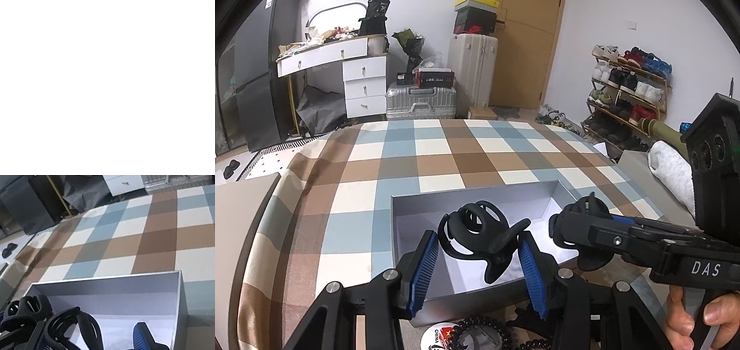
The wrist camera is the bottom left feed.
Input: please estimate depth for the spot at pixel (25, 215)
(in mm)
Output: 2005 mm.
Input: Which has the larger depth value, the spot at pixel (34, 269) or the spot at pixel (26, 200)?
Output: The spot at pixel (26, 200).
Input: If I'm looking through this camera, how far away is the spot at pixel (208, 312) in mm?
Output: 182 mm.
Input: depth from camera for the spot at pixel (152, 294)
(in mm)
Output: 186 mm.
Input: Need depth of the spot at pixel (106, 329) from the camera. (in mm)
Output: 219 mm.
